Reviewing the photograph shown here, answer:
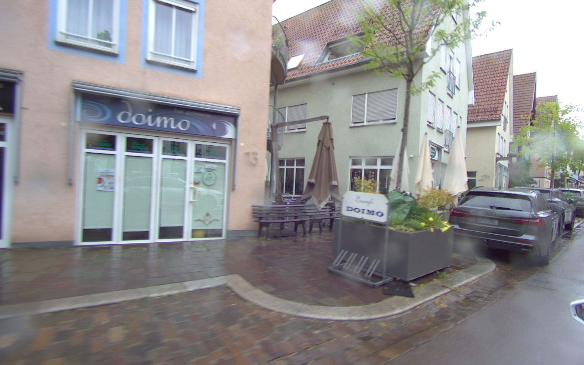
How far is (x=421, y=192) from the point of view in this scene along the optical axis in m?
5.03

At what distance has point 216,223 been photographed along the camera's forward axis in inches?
280

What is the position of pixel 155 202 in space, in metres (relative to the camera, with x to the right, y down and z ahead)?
(-3.00, 0.38, 6.47)

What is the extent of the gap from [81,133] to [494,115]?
23.4m

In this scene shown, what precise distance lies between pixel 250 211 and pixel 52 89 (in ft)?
14.7

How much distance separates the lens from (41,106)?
17.8ft

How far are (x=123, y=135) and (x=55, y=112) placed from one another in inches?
45.6

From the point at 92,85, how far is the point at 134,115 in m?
0.84

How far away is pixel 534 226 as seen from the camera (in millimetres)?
5611

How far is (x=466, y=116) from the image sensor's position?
2174 centimetres

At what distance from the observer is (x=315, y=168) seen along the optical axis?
8.47 m

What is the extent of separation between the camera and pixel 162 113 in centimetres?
640

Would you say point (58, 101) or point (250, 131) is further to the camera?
point (250, 131)

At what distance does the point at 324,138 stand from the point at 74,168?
232 inches

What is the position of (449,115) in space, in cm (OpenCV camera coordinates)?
(819, -349, 1578)

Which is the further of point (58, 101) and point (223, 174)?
point (223, 174)

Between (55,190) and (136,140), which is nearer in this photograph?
(55,190)

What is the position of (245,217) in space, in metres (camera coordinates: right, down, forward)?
(-1.17, 0.76, 7.28)

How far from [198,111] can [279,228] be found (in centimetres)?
324

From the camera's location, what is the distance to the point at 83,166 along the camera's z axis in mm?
5972

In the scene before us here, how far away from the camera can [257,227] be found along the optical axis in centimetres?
749
